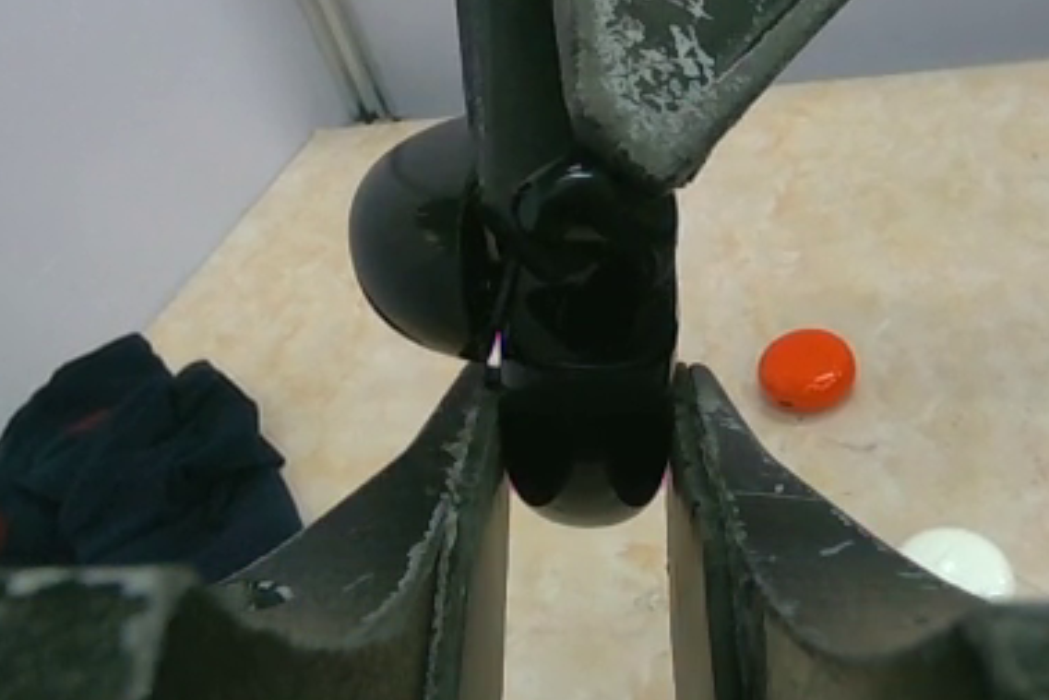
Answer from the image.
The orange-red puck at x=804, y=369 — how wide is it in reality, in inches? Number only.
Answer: 1.8
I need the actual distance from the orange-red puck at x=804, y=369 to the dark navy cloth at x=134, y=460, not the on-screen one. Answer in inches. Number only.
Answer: 13.7
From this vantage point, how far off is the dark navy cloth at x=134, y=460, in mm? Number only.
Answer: 562
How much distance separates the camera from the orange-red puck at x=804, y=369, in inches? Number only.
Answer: 21.3
